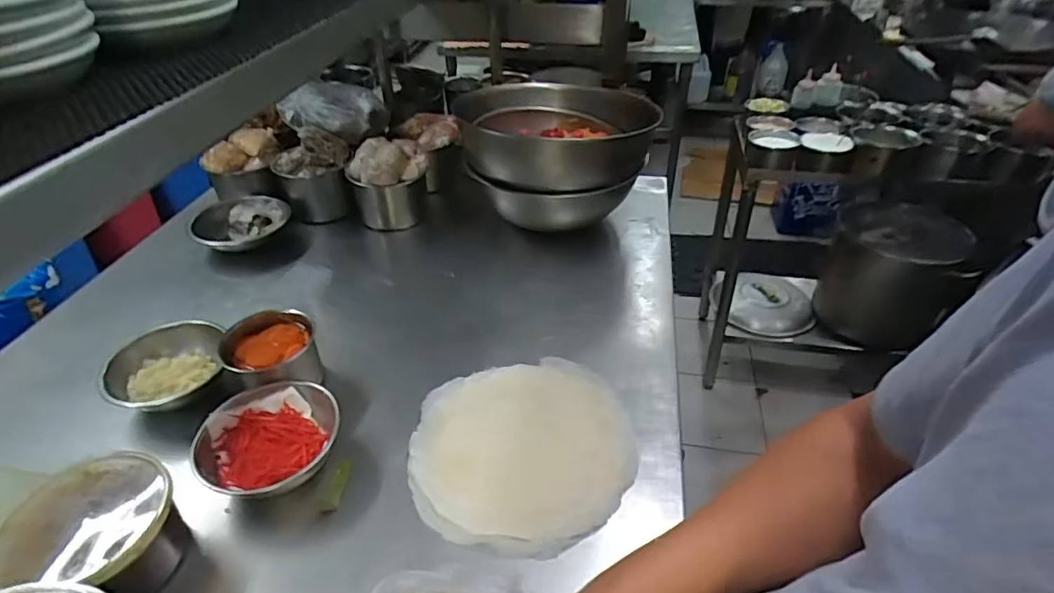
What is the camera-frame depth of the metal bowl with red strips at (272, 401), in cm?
66.1
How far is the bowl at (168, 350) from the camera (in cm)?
73.8
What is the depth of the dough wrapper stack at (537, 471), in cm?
68.3
